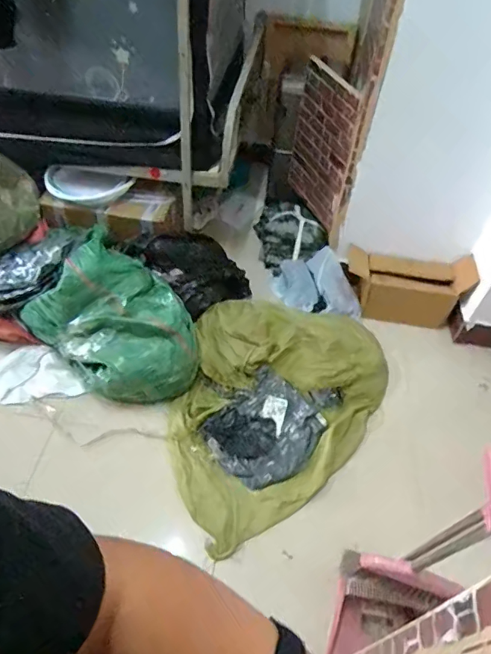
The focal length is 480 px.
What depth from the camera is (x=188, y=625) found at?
311 millimetres

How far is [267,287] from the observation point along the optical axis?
204.3cm

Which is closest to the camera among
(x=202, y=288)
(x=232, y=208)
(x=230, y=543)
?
(x=230, y=543)

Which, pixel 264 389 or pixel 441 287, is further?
pixel 441 287

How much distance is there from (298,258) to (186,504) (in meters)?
1.08

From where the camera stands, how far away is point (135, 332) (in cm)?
156.5

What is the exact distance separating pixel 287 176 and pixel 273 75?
1.630 feet

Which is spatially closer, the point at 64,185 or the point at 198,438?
the point at 198,438

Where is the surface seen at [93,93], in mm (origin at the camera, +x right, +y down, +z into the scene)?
(-553, -853, 1717)

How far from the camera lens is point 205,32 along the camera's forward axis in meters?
1.51

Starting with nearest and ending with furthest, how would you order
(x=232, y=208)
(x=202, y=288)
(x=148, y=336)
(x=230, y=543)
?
(x=230, y=543) → (x=148, y=336) → (x=202, y=288) → (x=232, y=208)

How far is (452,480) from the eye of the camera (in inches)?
68.30

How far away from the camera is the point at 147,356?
59.31 inches

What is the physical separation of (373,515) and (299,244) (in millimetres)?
1114

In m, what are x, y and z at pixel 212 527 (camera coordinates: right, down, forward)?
(-0.098, 0.593, 1.427)

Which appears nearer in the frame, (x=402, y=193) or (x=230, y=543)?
(x=230, y=543)

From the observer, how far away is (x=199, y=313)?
179.8cm

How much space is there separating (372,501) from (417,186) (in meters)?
1.21

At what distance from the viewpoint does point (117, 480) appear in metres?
1.53

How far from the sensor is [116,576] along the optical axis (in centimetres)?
30.3

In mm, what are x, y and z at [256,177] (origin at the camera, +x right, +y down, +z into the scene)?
(58, -751, 2381)

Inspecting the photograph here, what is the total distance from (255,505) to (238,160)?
1651mm

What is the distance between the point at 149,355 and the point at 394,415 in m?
1.02
